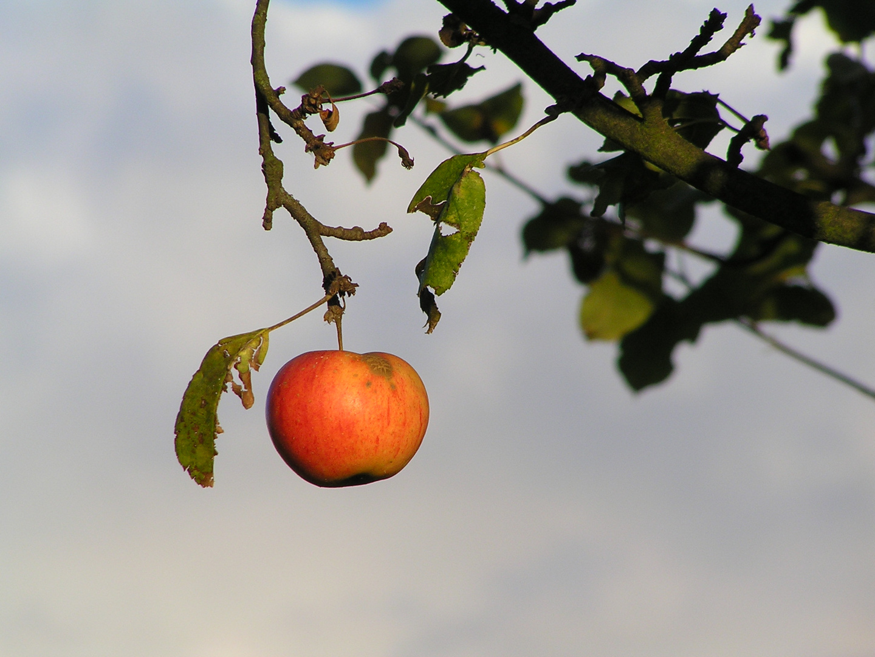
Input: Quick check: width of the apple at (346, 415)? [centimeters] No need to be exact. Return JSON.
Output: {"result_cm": 7}
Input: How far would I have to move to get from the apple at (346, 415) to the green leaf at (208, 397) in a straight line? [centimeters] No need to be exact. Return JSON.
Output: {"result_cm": 6}
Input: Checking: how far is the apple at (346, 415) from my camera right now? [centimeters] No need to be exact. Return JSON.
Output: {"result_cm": 56}
